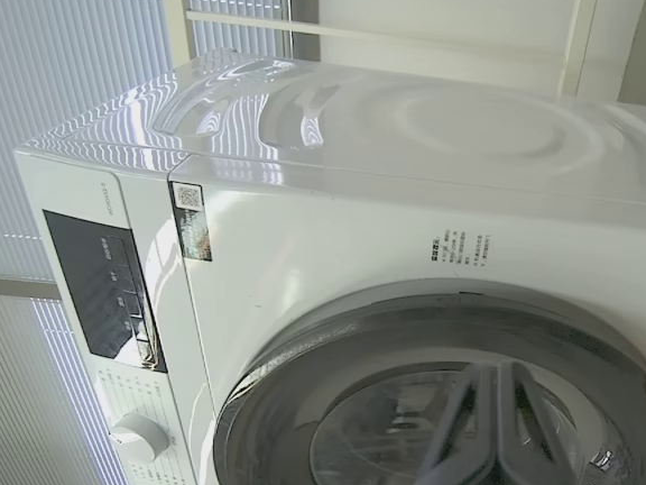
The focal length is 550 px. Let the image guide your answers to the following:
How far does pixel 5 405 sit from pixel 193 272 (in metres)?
2.003

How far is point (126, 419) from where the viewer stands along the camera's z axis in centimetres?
63.3

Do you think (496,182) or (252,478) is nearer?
(496,182)

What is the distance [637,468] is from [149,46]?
146.4cm

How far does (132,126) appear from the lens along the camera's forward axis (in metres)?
0.588

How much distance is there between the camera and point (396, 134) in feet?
1.981

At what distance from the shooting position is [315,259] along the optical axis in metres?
0.494

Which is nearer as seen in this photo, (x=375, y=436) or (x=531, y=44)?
(x=375, y=436)

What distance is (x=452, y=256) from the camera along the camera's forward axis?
0.460 metres

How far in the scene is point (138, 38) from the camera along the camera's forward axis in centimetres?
156.1

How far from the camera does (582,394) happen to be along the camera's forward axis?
0.475 metres

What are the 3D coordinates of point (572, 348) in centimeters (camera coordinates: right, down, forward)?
(20.0, 8.4, 41.7)

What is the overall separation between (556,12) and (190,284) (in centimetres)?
109.3

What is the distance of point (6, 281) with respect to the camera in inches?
76.88

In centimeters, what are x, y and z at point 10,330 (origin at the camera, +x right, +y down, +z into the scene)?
(-97.1, 29.5, 202.8)

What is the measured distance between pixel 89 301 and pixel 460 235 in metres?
0.354

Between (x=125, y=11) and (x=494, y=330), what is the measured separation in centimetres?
138.6

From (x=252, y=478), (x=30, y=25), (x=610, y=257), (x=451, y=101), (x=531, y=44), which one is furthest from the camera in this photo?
(x=30, y=25)

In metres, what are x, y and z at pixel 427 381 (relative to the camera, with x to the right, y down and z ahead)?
(0.098, 0.135, 0.529)

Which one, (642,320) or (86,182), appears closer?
(642,320)

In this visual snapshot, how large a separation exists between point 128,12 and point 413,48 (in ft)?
2.221

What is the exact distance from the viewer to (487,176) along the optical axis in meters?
0.502

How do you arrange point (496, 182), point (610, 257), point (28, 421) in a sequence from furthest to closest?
1. point (28, 421)
2. point (496, 182)
3. point (610, 257)
